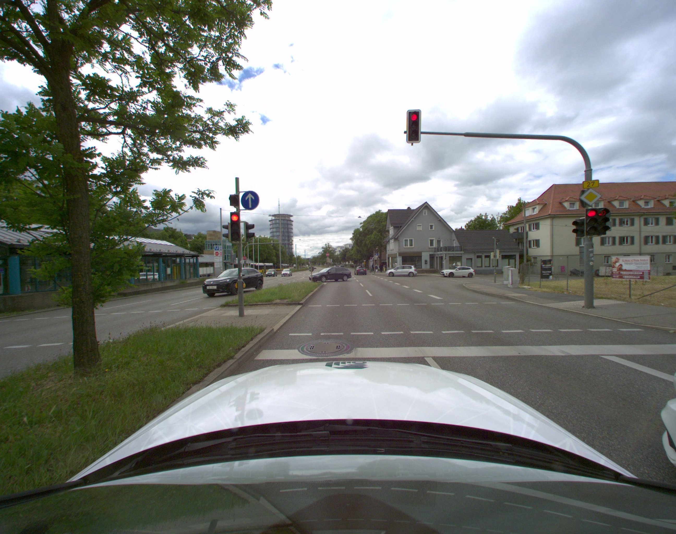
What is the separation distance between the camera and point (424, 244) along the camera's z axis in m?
43.6

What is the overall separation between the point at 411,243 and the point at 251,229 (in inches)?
1541

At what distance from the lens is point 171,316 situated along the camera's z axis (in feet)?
27.6

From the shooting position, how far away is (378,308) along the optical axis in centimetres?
898

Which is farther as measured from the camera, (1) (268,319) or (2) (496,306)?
(2) (496,306)

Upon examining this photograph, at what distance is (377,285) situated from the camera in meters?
19.9

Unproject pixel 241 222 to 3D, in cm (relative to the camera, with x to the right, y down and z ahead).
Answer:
(-310, -130, 778)

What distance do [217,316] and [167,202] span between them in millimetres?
5281

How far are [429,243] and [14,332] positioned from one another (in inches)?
1740

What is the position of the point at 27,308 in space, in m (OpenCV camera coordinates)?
(-14.33, 1.91, 11.51)

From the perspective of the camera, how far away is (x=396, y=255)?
1778 inches

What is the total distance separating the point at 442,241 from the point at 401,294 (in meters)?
34.1

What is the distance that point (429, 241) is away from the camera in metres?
43.6

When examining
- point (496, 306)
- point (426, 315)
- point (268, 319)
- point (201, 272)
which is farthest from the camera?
point (201, 272)

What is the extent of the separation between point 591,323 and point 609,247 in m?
48.6

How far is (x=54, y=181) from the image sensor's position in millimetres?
2917

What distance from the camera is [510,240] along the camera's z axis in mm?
40955

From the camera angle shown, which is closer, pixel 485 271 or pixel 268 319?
pixel 268 319

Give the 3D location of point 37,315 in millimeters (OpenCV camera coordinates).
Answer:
(-12986, 2110, 10764)

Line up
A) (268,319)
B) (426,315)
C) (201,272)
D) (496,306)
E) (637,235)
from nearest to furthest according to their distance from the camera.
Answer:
(268,319) → (426,315) → (496,306) → (201,272) → (637,235)

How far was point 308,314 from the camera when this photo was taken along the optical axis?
26.5 ft

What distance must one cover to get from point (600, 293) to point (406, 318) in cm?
916
